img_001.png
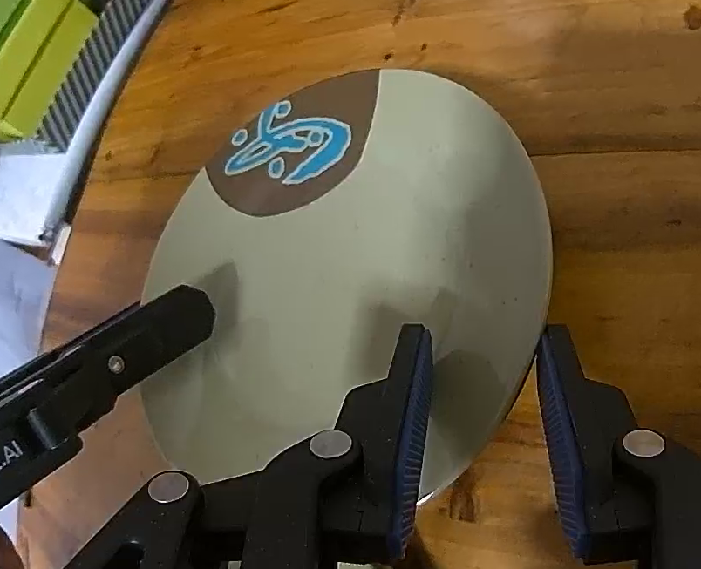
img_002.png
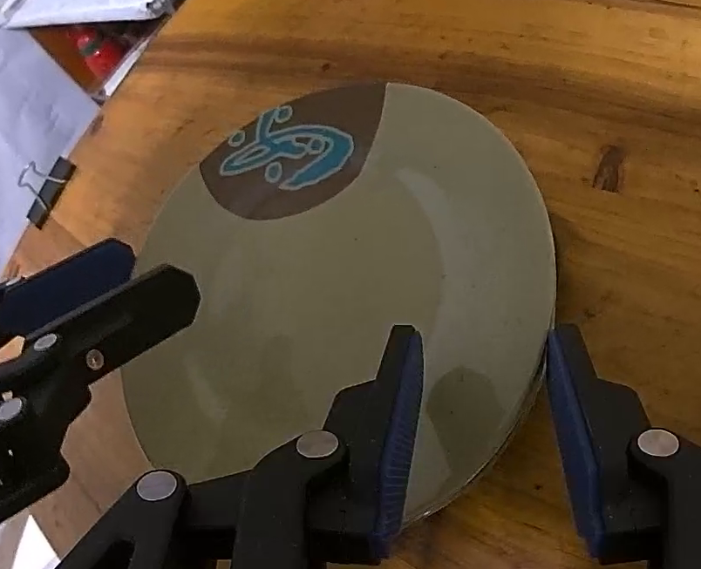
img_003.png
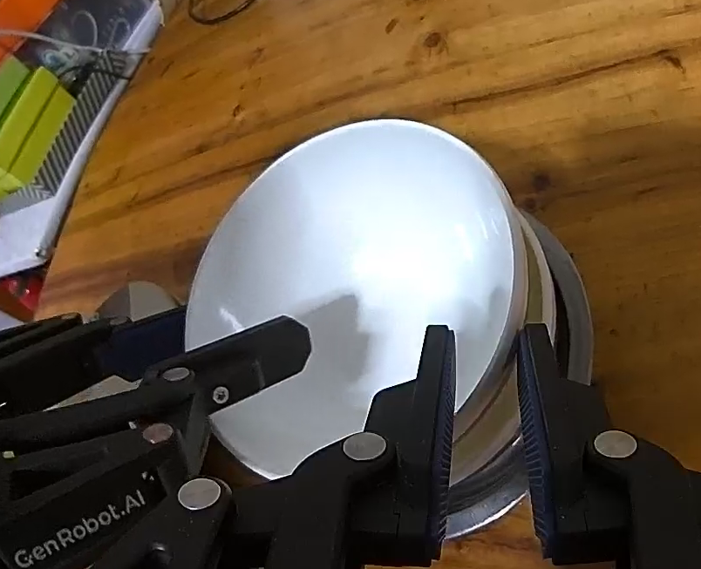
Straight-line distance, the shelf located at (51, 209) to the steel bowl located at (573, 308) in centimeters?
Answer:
64 centimetres
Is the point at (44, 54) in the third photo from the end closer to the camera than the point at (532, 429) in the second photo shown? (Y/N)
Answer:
N
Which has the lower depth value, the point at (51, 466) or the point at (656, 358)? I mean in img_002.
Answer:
The point at (51, 466)
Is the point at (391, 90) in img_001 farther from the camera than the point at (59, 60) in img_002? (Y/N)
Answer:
N
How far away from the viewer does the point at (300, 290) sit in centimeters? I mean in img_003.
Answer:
20 centimetres
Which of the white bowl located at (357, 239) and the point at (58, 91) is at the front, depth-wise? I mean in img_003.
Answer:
The white bowl located at (357, 239)
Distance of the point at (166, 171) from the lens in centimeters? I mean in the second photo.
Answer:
27 centimetres
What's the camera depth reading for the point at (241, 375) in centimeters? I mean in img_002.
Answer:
17 centimetres
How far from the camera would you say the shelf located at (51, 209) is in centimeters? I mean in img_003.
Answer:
60 centimetres
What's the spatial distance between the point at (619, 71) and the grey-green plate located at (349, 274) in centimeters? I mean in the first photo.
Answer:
13 centimetres
